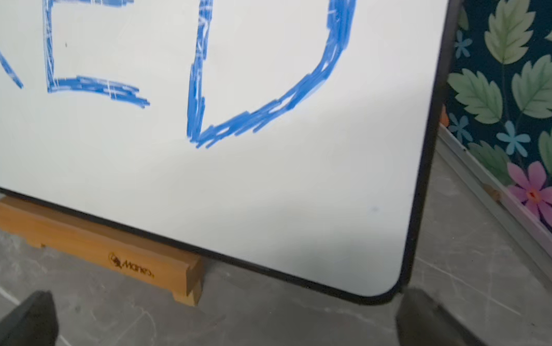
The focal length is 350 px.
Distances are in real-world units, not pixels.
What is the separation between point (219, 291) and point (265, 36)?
19.0 cm

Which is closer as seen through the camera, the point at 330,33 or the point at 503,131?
the point at 330,33

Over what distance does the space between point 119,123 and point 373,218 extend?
170 mm

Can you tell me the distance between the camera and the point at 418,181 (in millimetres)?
194

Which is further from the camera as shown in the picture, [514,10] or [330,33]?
[514,10]

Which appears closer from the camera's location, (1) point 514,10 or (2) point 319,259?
(2) point 319,259

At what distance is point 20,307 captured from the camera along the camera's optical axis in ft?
0.286

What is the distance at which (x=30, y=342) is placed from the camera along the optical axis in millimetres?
89

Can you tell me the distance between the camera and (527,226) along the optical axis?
0.326 metres

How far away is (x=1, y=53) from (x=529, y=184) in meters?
0.458

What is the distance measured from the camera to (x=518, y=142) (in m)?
0.353

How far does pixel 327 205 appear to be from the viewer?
215 mm

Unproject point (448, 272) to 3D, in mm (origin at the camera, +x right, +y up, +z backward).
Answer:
(124, -65, -302)

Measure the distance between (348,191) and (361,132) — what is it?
0.033 m

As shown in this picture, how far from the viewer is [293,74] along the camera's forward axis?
0.619ft

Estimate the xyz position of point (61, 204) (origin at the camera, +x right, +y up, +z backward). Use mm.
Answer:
(-178, -25, -272)

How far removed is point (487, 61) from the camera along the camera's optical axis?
351mm

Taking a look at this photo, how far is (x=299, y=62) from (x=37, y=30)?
0.619 ft

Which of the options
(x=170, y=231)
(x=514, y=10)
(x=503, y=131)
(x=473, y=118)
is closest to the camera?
(x=170, y=231)

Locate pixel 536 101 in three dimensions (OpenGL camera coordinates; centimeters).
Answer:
(21.1, 5.9, -32.4)

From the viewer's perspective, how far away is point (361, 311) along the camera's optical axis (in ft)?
0.920

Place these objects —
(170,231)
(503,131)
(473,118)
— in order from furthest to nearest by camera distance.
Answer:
(473,118) > (503,131) > (170,231)

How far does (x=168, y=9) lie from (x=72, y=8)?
0.074 meters
